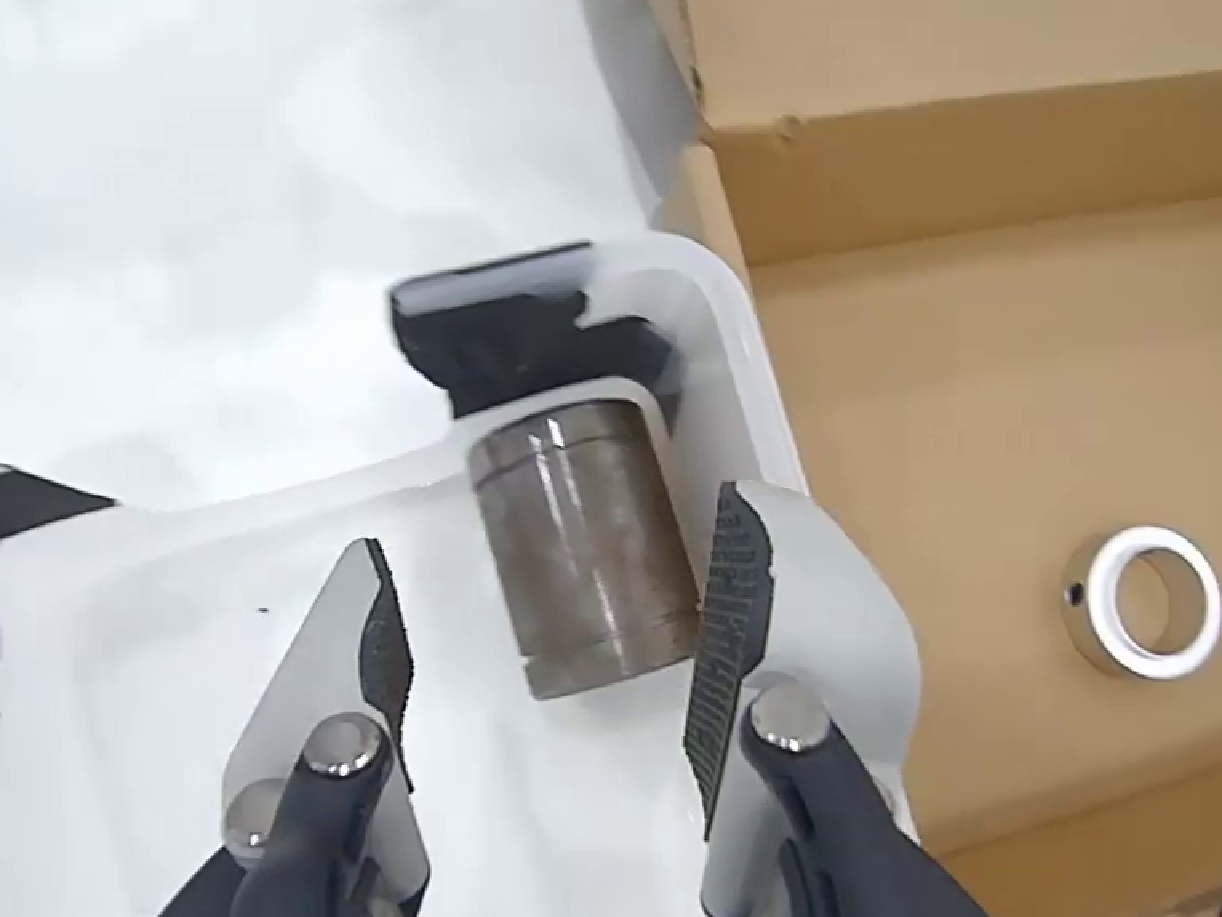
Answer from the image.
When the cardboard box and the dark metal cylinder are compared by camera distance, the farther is the cardboard box.
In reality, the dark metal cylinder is 46 mm wide.
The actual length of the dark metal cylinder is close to 67 mm.
